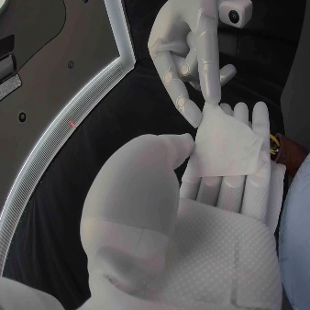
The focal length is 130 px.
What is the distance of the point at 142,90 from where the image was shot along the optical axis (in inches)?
48.13

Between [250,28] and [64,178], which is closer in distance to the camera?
[250,28]

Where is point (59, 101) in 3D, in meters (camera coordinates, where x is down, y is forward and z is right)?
(-0.402, 1.007, -0.980)

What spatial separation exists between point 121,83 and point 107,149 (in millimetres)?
761

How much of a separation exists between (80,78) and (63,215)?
41.36 inches

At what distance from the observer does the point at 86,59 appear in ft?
3.39

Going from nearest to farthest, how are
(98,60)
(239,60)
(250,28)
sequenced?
(250,28) < (239,60) < (98,60)

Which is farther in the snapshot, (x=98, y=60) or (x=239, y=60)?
(x=98, y=60)

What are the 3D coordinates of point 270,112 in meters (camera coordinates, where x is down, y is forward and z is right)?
(-0.228, 0.615, 0.825)

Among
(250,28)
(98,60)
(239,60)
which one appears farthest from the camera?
(98,60)

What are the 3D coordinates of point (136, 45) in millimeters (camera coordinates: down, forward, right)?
(-1134, 1362, -274)

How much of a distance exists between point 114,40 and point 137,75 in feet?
1.44

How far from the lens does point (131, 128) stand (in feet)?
3.42

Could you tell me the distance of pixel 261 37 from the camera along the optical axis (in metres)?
0.53

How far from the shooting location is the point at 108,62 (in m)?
1.23

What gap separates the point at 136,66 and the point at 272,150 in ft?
5.58

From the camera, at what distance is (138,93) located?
3.976 feet

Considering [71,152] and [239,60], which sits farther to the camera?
[71,152]

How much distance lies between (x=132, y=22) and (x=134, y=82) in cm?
62.7

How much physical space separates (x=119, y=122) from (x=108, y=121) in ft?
0.46

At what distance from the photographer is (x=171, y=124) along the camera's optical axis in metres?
0.93

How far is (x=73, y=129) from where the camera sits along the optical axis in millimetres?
1234

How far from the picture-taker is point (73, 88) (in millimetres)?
1064
